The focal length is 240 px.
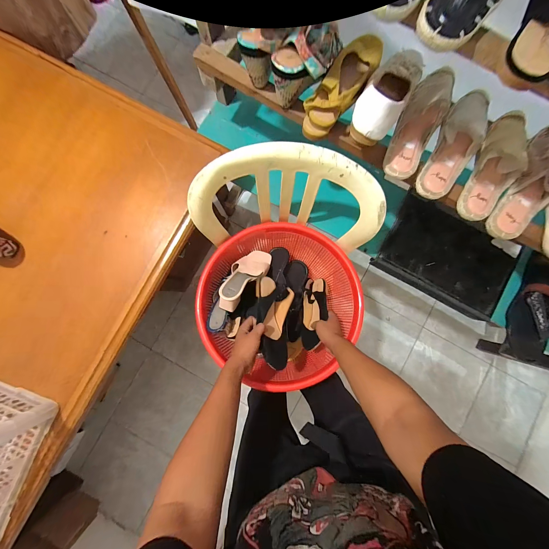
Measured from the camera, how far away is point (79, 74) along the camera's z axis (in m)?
0.583

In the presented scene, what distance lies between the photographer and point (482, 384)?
4.015ft

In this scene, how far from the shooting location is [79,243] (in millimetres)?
558

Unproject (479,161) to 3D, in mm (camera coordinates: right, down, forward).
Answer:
(414, -229, 489)

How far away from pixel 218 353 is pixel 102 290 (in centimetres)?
31.1

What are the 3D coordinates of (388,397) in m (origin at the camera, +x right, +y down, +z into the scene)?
(0.181, 0.196, 0.386)

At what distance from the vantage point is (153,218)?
56.7 centimetres

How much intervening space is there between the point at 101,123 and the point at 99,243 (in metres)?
0.288

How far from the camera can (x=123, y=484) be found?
1181mm

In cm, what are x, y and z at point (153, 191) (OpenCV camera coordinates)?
(-28.5, -19.3, 56.8)

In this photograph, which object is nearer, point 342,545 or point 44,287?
point 342,545

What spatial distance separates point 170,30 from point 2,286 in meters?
1.554

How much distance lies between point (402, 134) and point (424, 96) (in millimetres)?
92

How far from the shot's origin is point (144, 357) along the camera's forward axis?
125.1cm

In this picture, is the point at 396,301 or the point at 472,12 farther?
the point at 396,301

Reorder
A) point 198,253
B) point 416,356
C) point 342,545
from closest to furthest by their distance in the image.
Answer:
point 342,545
point 198,253
point 416,356

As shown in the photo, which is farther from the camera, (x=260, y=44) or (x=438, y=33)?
(x=260, y=44)

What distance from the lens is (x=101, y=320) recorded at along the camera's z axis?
1.783ft

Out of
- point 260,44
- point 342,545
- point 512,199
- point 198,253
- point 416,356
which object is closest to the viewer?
point 342,545

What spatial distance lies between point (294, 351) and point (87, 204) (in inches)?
25.94

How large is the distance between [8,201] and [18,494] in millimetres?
649

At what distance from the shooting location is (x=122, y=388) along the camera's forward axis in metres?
1.227

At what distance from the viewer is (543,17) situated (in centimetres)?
27.2
